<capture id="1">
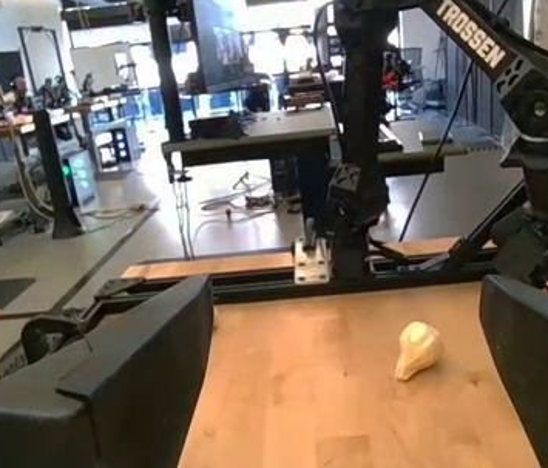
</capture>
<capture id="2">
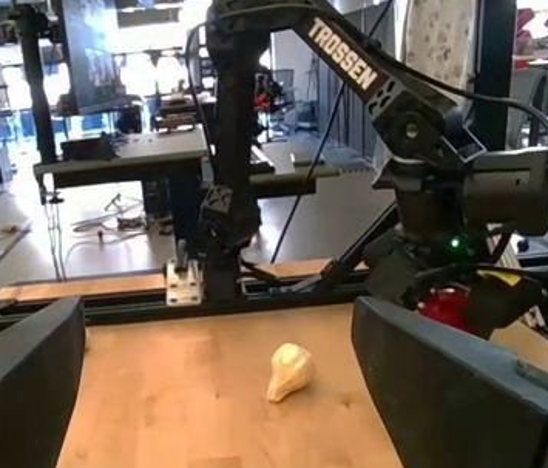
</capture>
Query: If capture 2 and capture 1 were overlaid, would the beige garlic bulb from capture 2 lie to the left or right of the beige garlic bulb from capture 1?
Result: left
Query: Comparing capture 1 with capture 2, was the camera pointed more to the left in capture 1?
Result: yes
